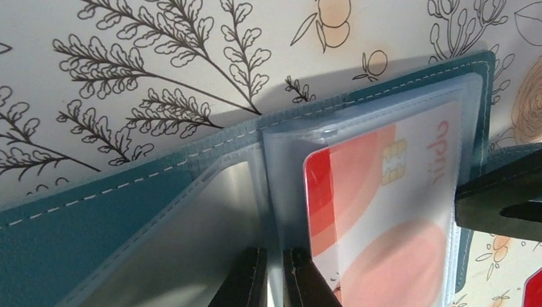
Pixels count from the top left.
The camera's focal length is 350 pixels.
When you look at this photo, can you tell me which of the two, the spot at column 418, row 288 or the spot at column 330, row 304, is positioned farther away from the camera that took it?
spot at column 418, row 288
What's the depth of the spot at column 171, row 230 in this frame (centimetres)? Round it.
8
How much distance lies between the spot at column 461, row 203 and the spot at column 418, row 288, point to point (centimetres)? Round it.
3
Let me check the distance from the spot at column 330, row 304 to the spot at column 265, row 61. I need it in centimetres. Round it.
5
